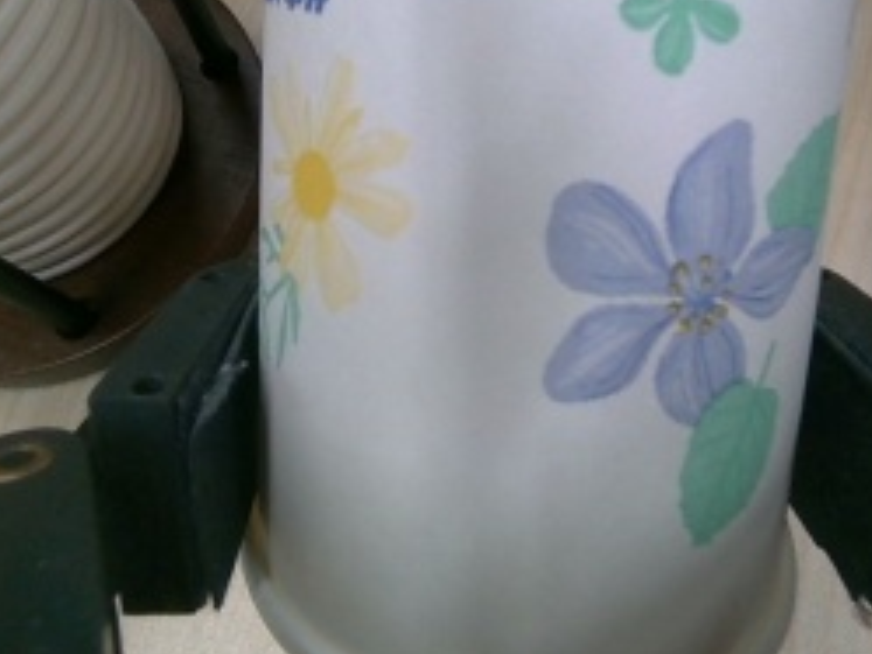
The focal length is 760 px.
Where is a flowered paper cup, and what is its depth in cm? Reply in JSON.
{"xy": [534, 257], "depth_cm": 5.1}
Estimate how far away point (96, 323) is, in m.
0.15
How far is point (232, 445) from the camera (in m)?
0.07
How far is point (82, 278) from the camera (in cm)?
15.7
